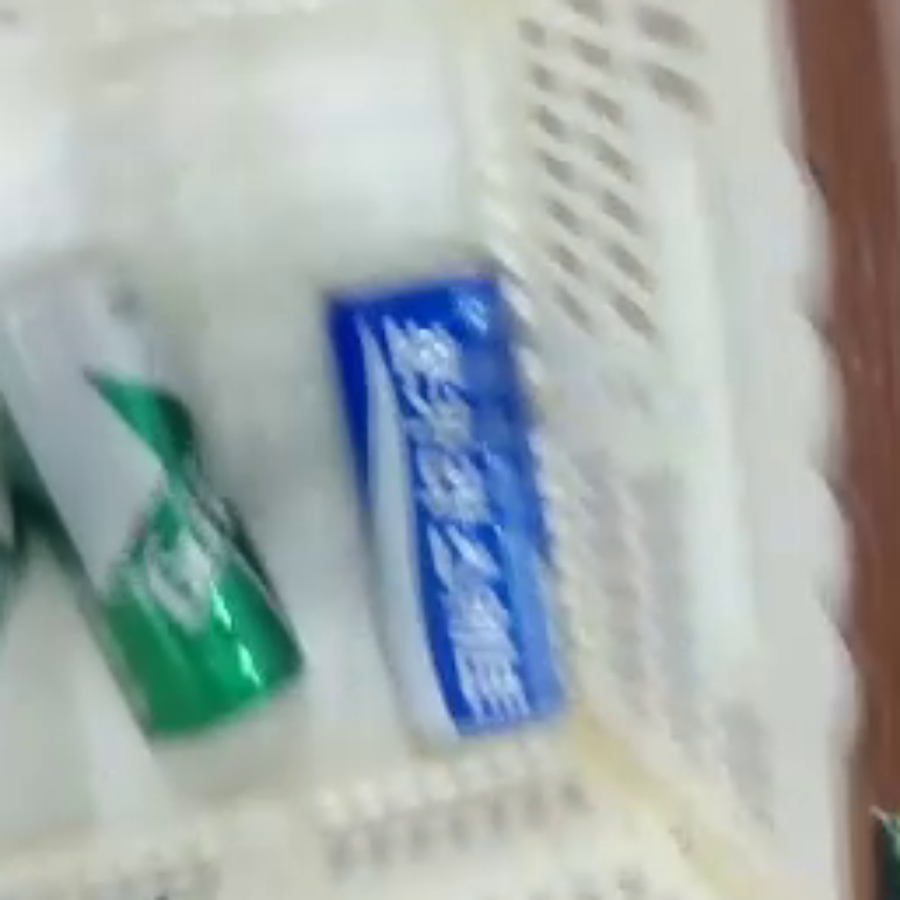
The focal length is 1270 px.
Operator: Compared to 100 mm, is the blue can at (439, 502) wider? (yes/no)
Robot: no
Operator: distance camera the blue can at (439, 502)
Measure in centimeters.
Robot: 33.5 cm or so.
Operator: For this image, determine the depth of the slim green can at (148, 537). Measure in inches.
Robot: Approximately 12.5 in.
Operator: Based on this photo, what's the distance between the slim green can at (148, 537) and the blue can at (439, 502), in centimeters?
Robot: Around 7.7 cm.
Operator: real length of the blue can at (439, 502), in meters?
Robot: Looks like 0.126 m.
